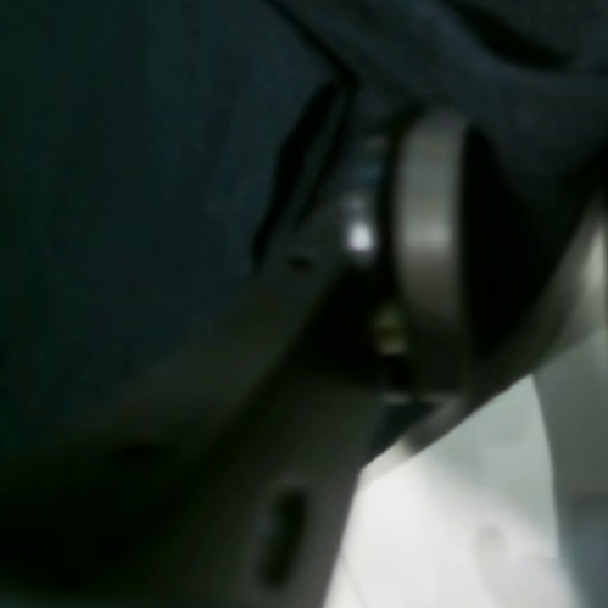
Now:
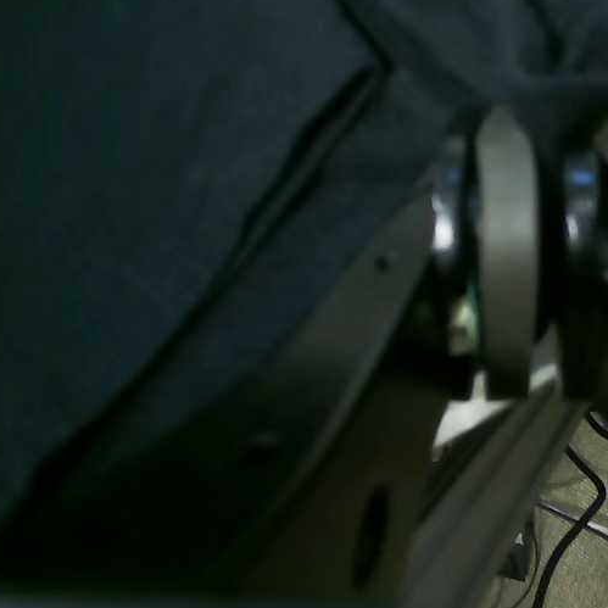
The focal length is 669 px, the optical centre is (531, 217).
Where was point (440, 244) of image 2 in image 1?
on the gripper
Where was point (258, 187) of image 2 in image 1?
moved
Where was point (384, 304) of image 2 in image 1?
on the gripper
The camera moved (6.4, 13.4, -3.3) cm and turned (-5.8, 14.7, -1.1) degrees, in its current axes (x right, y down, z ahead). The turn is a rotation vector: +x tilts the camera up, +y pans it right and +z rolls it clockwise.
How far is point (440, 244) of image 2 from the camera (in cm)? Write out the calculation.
Match in image 1: it moves with the camera, so can't triangulate
Estimated depth: about 9.1 cm
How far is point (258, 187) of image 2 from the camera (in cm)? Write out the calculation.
Match in image 1: it moved, so can't triangulate
Estimated depth: about 14.9 cm
